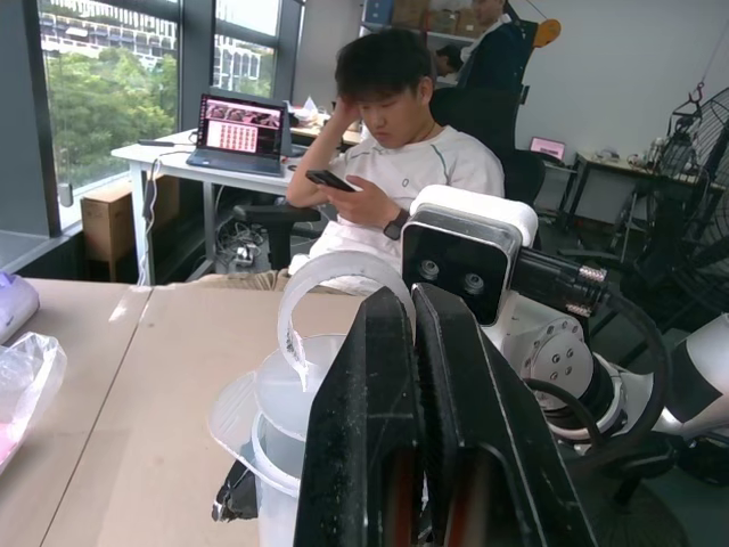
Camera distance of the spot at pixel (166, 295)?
591 millimetres
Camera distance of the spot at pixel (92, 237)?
1402 millimetres
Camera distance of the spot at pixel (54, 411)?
390 millimetres
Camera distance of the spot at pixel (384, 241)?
964 millimetres
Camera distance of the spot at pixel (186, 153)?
1427 millimetres
